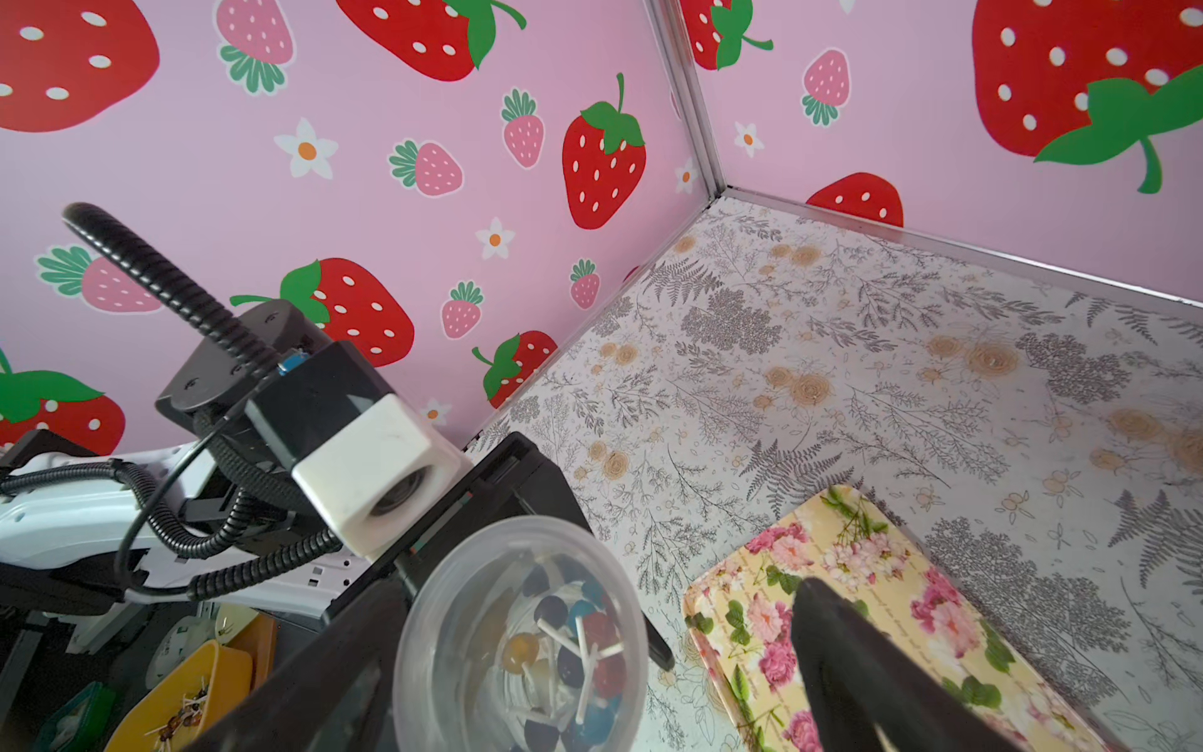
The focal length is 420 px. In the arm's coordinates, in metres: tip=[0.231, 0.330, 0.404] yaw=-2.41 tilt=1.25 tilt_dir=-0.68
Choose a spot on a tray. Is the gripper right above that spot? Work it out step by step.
Tray: pixel (865, 553)
Going straight down, the gripper lands at: (643, 639)
Offset right in the image ≈ 0.099 m
Offset up in the image ≈ 0.126 m
Image right, in the arm's axes = (cos(yaw), sin(yaw)) = (cos(-2.41), sin(-2.41)) = (-0.744, -0.668)
Image up, in the arm's axes = (-sin(yaw), cos(yaw)) = (0.668, -0.744)
Move = offset right * image right + offset up * image up = 0.099 * (-0.744, -0.668) + 0.126 * (0.668, -0.744) = (0.011, -0.160) m
Target = tip + move = (0.231, 0.330) + (0.011, -0.160) = (0.242, 0.170) m
Length of the move = sqrt(0.011^2 + (-0.160)^2) = 0.160 m
Lined up (within 0.02 m)? 0.160 >= 0.02, so no
